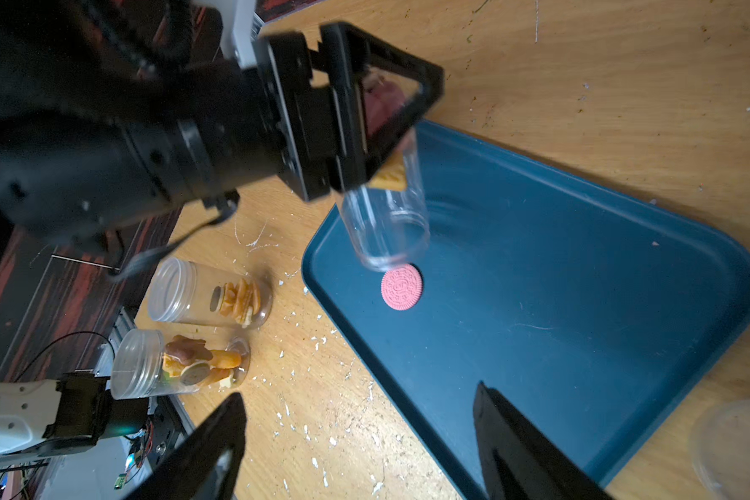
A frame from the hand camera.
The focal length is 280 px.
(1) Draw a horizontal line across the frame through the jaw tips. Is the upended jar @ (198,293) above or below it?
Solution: above
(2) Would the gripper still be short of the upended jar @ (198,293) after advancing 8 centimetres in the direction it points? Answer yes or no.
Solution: yes
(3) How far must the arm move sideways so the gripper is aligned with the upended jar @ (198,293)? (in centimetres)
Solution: 17.4 to the left
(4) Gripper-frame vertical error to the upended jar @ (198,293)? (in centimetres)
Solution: 9.3 down
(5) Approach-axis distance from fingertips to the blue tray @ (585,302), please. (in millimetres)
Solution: 96
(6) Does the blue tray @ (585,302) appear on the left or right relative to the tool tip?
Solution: right
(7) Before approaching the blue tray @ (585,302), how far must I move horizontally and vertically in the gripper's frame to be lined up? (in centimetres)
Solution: 15.6 to the right and 3.2 down
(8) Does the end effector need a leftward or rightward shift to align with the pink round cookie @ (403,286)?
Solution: right
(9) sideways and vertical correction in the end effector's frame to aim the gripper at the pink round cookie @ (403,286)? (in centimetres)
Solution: 4.3 to the right and 6.6 down
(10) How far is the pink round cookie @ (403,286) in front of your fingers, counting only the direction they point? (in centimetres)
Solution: 16.4
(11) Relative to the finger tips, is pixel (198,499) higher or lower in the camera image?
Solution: lower
